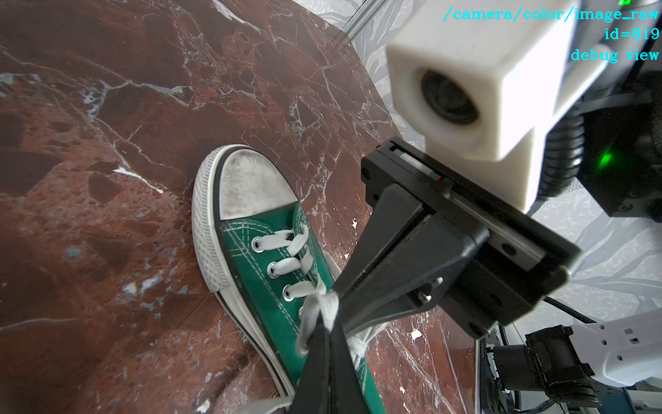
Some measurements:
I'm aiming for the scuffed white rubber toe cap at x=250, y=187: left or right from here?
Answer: Left
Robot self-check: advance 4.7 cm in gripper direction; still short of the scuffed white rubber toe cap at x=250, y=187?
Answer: Yes
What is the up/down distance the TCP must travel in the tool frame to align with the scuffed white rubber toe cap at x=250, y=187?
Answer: 2.8 cm up
